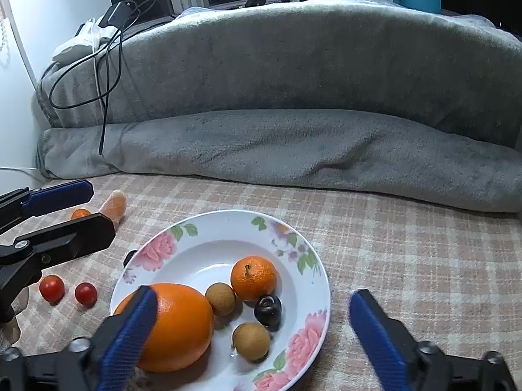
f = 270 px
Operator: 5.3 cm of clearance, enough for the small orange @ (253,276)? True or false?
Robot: True
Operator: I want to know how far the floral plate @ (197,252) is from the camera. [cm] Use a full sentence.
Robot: The depth of the floral plate @ (197,252) is 24.7 cm.
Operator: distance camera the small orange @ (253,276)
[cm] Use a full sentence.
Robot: The small orange @ (253,276) is at a depth of 19.6 cm.
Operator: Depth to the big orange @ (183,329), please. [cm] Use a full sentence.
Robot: The depth of the big orange @ (183,329) is 15.2 cm.
